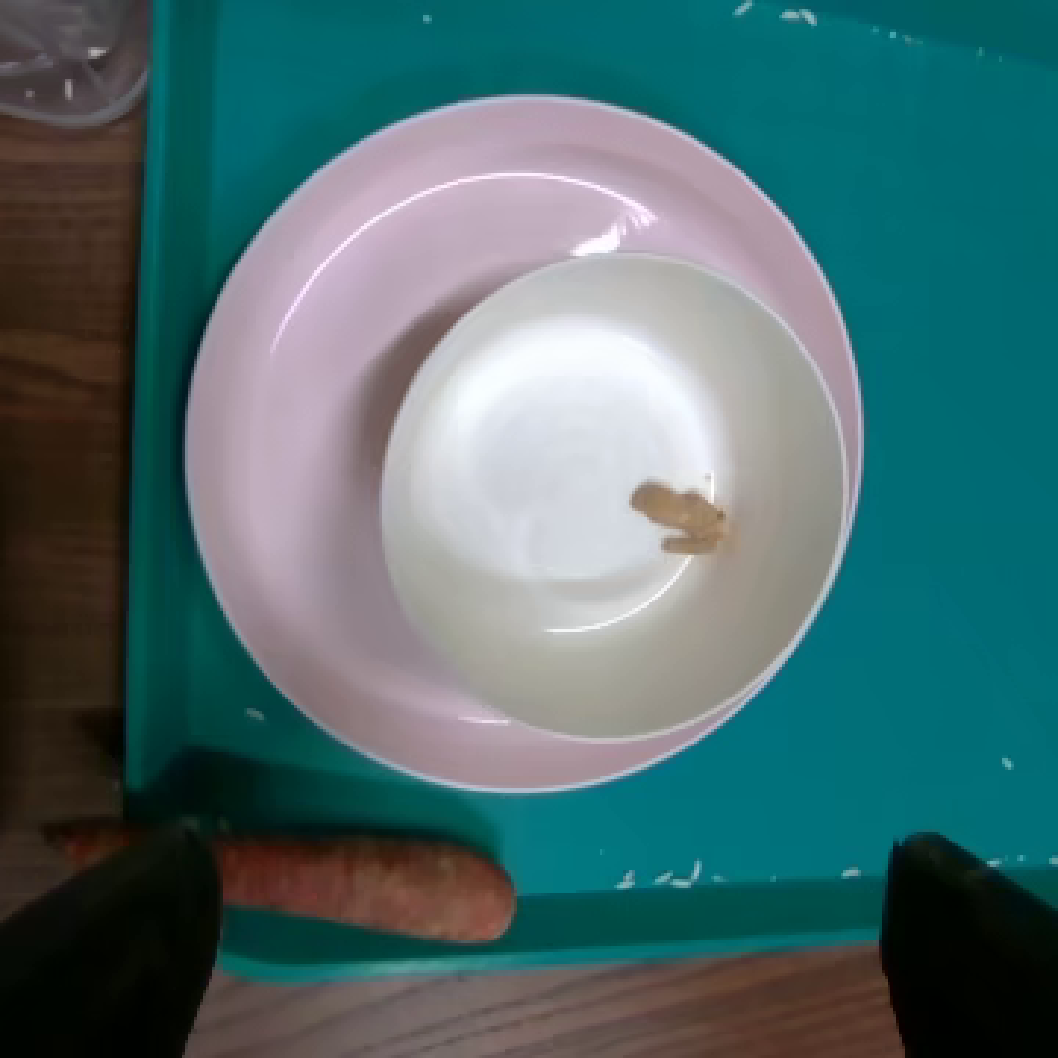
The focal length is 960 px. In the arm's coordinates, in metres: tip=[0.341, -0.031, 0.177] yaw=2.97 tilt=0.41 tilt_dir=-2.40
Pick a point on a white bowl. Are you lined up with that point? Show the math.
White bowl: at (621, 377)
Where the gripper would land: (392, 583)
Gap right in the picture ~ 0.067 m
Gap up in the picture ~ 0.054 m
Picture right, in the arm's axes = (cos(yaw), sin(yaw)) = (cos(2.97), sin(2.97)) = (-0.985, 0.171)
Picture up, in the arm's axes = (-sin(yaw), cos(yaw)) = (-0.171, -0.985)
Move = gap right * picture right + gap up * picture up = 0.067 * (-0.985, 0.171) + 0.054 * (-0.171, -0.985) = (-0.075, -0.042) m
New position = tip + move = (0.341, -0.031) + (-0.075, -0.042) = (0.266, -0.073) m
Length of the move = sqrt((-0.075)**2 + (-0.042)**2) = 0.086 m
Lined up (within 0.02 m)? 0.086 >= 0.02, so no
